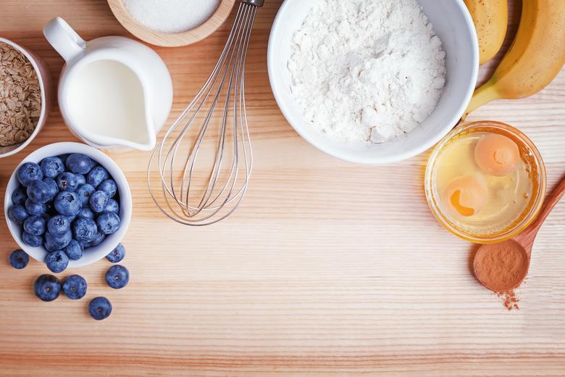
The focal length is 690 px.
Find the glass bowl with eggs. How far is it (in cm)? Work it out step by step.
Pixel: (485, 182)
Opposite edges: (479, 243), (491, 121)
Size in pixels = √((491 - 479)² + (243 - 121)²) = 123 px
Real size ≈ 9.4 cm
Distance from the camera = focal length × real size / size in pixels = 690 × 9.4 / 123 = 52.7 cm
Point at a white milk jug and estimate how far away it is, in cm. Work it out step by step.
Pixel: (110, 88)
Opposite edges: (49, 22), (155, 142)
Size in pixels = √((155 - 49)² + (142 - 22)²) = 160 px
Real size ≈ 11.1 cm
Distance from the camera = focal length × real size / size in pixels = 690 × 11.1 / 160 = 47.9 cm
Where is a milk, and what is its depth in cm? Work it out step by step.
Pixel: (109, 101)
Opposite edges: (79, 70), (148, 141)
Size in pixels = √((148 - 79)² + (141 - 70)²) = 99 px
Real size ≈ 6.9 cm
Distance from the camera = focal length × real size / size in pixels = 690 × 6.9 / 99 = 48.1 cm
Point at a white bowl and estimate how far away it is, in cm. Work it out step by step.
Pixel: (114, 172)
Opposite edges: (15, 170), (127, 229)
Size in pixels = √((127 - 15)² + (229 - 170)²) = 127 px
Real size ≈ 9.0 cm
Distance from the camera = focal length × real size / size in pixels = 690 × 9.0 / 127 = 48.9 cm
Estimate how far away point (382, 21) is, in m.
0.479
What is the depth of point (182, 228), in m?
0.536
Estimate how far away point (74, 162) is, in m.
0.482
